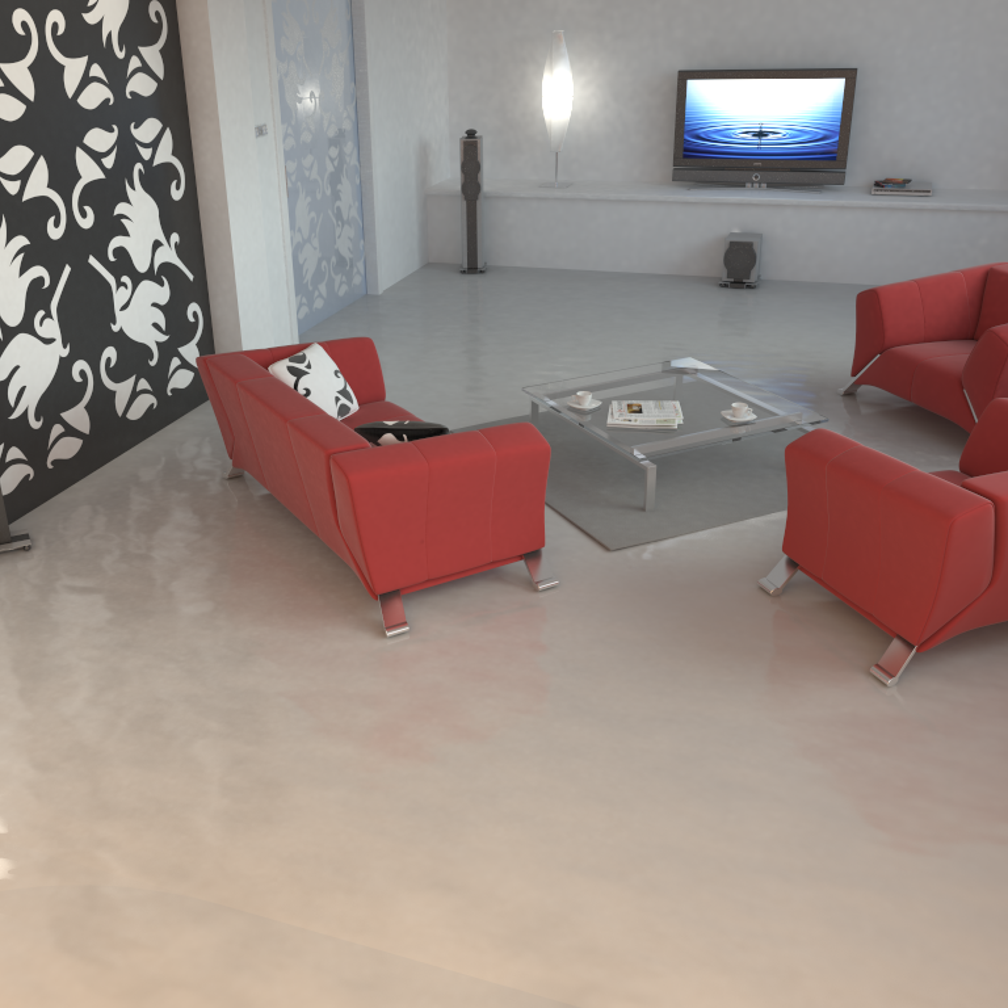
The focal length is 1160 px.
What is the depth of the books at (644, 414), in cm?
587.4
